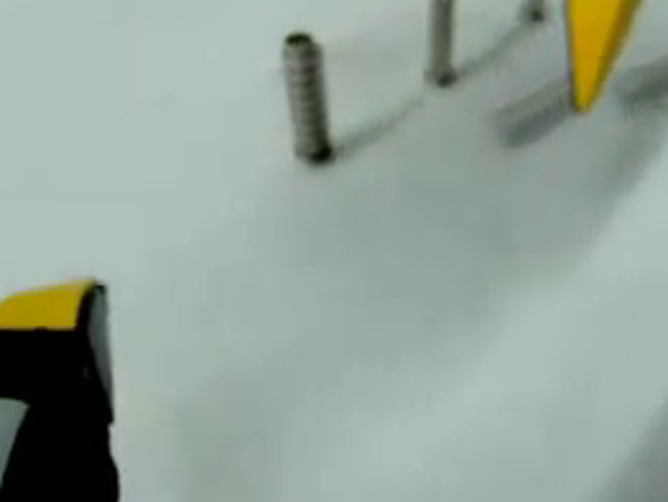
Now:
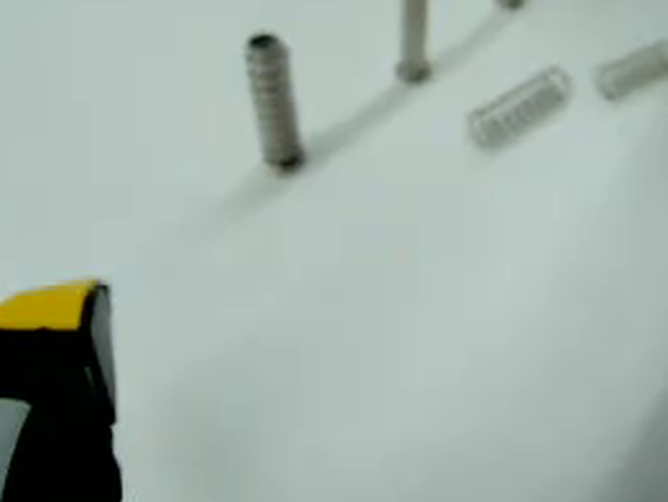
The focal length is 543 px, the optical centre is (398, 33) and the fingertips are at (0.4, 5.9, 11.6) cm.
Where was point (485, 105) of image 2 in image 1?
[509, 109]
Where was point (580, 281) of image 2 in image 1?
[593, 275]
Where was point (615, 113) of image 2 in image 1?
[634, 119]
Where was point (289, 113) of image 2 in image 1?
[321, 108]
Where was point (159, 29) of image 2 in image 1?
[195, 31]
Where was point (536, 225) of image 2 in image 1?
[553, 221]
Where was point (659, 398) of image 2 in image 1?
[667, 399]
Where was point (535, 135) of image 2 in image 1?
[556, 139]
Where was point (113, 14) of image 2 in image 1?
[150, 16]
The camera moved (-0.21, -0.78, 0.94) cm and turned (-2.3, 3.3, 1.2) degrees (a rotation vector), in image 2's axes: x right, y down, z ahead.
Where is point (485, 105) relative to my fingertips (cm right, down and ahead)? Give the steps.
Match in image 1: (509, 109)
Lens distortion: small
Without the rotation = (509, 109) rotated by (2.3, -3.3, -1.2) degrees = (478, 84)
Shift in y = 84 - 105 = -21 px
Pixels from centre = 84 - 33 = 51 px
Depth = (focal length * move down - pixels from centre * move ahead) / shift = (543 * (-0.78) - 51 * 0.94) / (-21) = (-423.54 - 47.94) / (-21) = -471.48 / (-21) = 22.5 cm
Right of the camera = (x - centre x) * depth / focal length = (485 - 398) * 22.5 / 543 = 3.6 cm
Down from the camera = (y - centre y) * depth / focal length = (105 - 33) * 22.5 / 543 = 3.0 cm
Offset = (right, down, depth) - fingertips = (3.6, 3.0, 22.5) - (0.4, 5.9, 11.6) = (3.2, -2.9, 10.9) cm
Between the fingers? no
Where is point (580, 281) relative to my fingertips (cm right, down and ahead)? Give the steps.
Match in image 1: (593, 275)
Lens distortion: large, but it mostly cancels out here
Without the rotation = (593, 275) rotated by (2.3, -3.3, -1.2) degrees = (560, 241)
Shift in y = 241 - 281 = -40 px
Pixels from centre = 241 - 33 = 208 px
Depth = (focal length * move down - pixels from centre * move ahead) / shift = (543 * (-0.78) - 208 * 0.94) / (-40) = (-423.54 - 195.52) / (-40) = -619.06 / (-40) = 15.5 cm
Right of the camera ≈ 5.8 cm
Down from the camera ≈ 8.0 cm
Offset = (right, down, depth) - fingertips = (5.8, 8.0, 15.5) - (0.4, 5.9, 11.6) = (5.4, 2.1, 3.9) cm
Between the fingers? no
